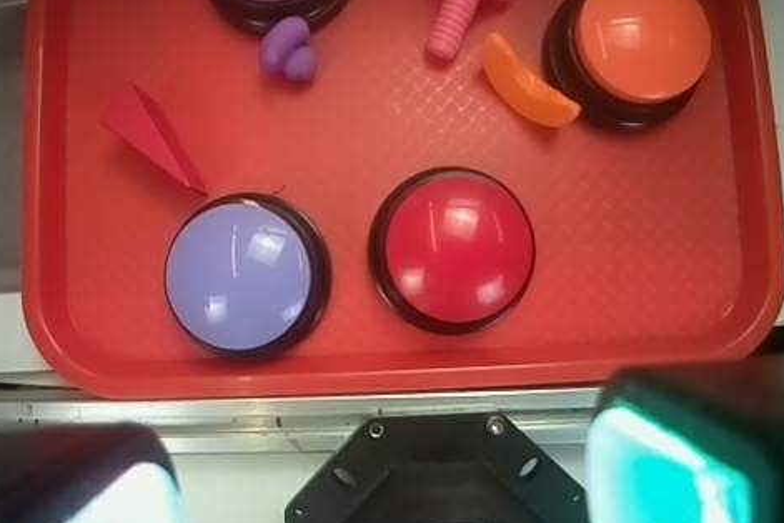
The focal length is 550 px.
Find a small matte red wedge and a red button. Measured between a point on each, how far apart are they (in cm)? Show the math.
Small matte red wedge: pixel (152, 132), depth ~ 27.1 cm
Red button: pixel (450, 249), depth ~ 27.1 cm
Difference across the image ~ 15.9 cm
Depth difference = 27.1 - 27.1 = 0.0 cm
Distance = sqrt(difference across the image**2 + depth difference**2) = sqrt(15.9**2 + 0.0**2) = 15.9 cm
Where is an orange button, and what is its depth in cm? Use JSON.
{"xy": [640, 42], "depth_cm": 27.7}
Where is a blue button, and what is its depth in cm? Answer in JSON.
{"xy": [245, 275], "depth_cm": 26.3}
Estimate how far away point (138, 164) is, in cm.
29.7
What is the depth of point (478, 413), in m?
0.275
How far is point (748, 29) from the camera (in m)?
0.297
